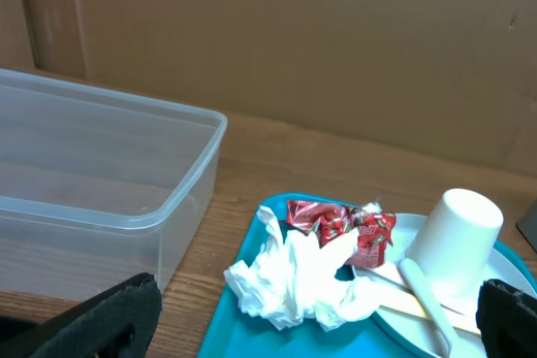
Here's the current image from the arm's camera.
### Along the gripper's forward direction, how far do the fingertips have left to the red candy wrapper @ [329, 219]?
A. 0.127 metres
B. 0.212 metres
B.

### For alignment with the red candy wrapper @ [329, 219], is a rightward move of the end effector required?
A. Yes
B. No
A.

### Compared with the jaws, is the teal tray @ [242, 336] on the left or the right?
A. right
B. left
B.

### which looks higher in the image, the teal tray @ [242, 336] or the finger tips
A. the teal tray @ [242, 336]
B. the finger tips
B.

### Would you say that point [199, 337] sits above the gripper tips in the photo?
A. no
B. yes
A.

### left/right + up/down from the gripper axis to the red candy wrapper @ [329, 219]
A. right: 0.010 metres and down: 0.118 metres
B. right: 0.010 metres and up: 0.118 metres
A.

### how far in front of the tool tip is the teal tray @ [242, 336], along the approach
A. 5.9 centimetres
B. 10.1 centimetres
B.

